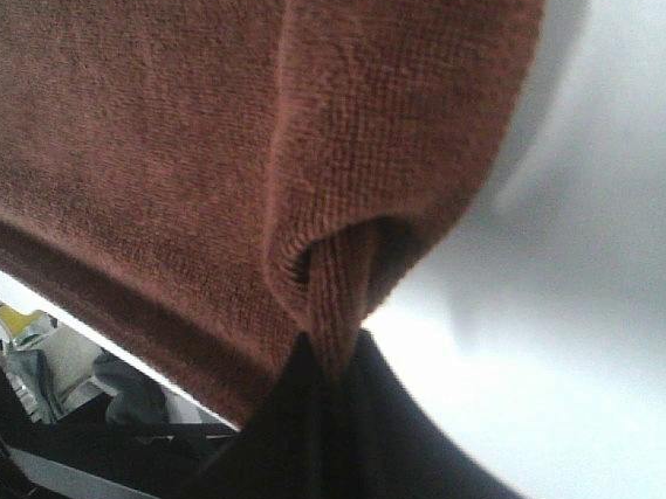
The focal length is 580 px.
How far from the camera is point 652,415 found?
0.112 m

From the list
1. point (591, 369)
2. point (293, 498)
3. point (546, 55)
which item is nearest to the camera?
point (293, 498)

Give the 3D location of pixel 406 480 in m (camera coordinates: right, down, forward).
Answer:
(0.009, 0.027, 0.070)

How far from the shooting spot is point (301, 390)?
0.302 feet

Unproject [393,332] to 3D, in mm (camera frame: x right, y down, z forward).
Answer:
(15, 20, 144)

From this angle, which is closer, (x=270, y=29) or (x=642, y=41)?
(x=642, y=41)

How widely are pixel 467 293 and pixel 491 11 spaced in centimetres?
5.7

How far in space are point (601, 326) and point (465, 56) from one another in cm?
5.4

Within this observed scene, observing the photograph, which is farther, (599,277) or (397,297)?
(397,297)

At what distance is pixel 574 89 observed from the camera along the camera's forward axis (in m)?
0.087

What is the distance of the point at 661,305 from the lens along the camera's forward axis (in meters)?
0.098

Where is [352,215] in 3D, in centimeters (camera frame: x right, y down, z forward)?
(0.4, -0.6, 10.9)

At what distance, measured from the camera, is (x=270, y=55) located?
12.6 cm

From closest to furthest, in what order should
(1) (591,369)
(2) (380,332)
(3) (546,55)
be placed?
(3) (546,55) → (1) (591,369) → (2) (380,332)

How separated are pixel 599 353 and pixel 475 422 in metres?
0.042

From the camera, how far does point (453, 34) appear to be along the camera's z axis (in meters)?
0.092

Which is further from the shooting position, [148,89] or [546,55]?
[148,89]

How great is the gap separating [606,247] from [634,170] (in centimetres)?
1.5

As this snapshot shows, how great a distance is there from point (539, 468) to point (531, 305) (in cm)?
4.9

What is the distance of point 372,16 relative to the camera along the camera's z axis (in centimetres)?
9.4

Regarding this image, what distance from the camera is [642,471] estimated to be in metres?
0.122

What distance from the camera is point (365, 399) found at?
0.090 m

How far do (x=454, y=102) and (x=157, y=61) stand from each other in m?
0.083
